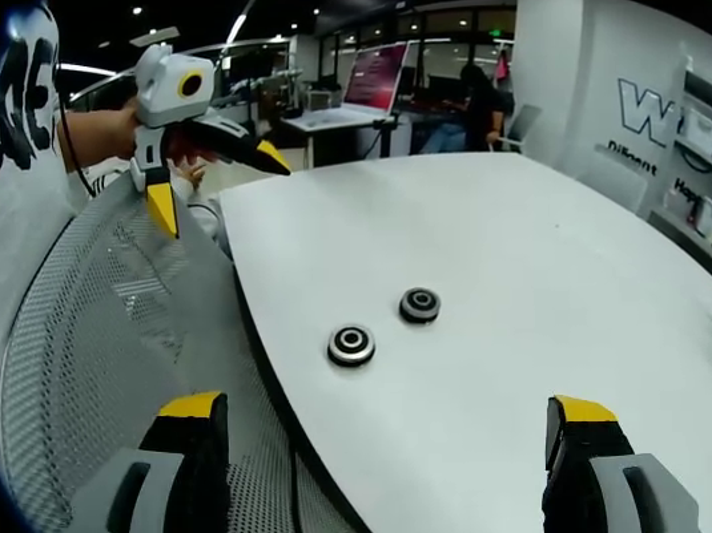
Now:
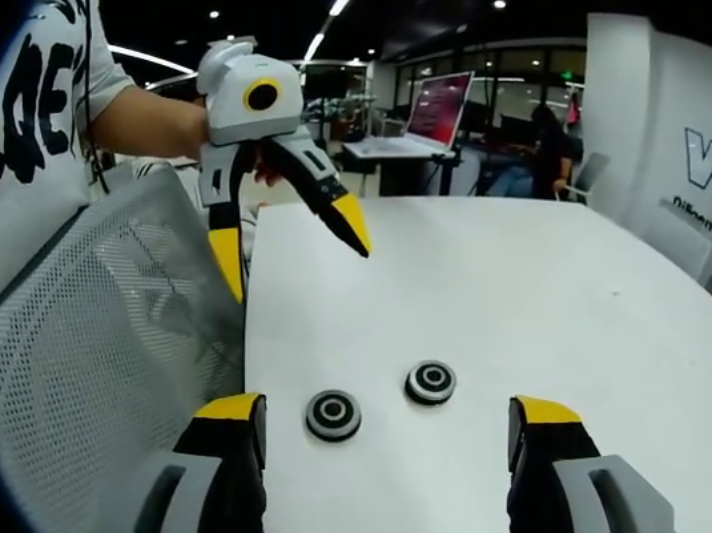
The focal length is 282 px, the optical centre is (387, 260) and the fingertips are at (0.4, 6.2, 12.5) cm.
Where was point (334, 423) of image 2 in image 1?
[355, 349]
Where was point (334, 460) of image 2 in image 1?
[361, 381]
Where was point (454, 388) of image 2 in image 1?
[439, 307]
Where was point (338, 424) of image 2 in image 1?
[358, 349]
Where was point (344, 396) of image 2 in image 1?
[357, 327]
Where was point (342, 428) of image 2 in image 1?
[362, 352]
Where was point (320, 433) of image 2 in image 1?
[343, 361]
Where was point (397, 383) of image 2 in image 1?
[392, 308]
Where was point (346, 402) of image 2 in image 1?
[360, 331]
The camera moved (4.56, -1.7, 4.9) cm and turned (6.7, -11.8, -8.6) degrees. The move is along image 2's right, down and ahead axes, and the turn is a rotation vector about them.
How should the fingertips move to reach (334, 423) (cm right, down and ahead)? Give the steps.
Same point in image 1: (355, 349)
Lens distortion: too large to triangulate
Estimated depth ≈ 18.1 cm
Right of the camera ≈ -3.9 cm
Down from the camera ≈ 12.0 cm
From the fingertips = (right, down, depth) − fingertips = (-3.9, 12.0, 18.1) − (0.4, 6.2, 12.5) = (-4.3, 5.8, 5.6) cm
Between the fingers? no
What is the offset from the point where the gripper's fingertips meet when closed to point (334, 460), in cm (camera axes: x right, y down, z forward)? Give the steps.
Same point in image 1: (361, 381)
Lens distortion: too large to triangulate
Estimated depth ≈ 17.0 cm
Right of the camera ≈ -3.9 cm
Down from the camera ≈ 14.9 cm
From the fingertips = (right, down, depth) − fingertips = (-3.9, 14.9, 17.0) − (0.4, 6.2, 12.5) = (-4.3, 8.7, 4.5) cm
Between the fingers? no
